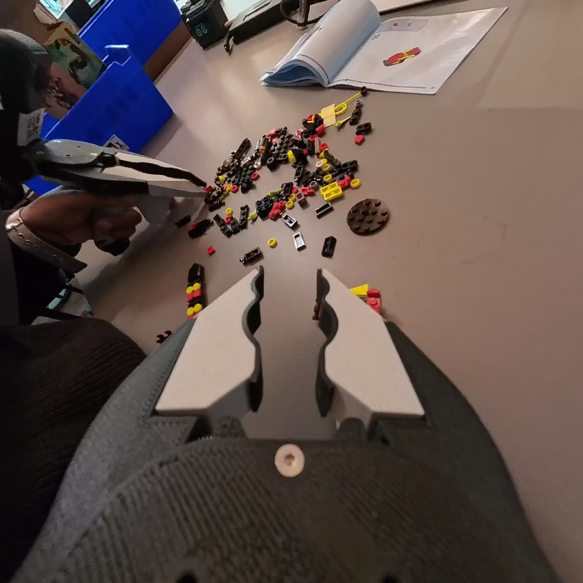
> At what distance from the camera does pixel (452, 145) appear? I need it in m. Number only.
0.188
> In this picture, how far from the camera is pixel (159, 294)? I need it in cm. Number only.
27.5
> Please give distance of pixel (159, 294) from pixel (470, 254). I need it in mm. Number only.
288
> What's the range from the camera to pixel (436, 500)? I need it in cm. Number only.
4.5
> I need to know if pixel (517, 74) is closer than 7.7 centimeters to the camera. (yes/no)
no
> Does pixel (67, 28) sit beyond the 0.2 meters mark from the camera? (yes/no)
yes
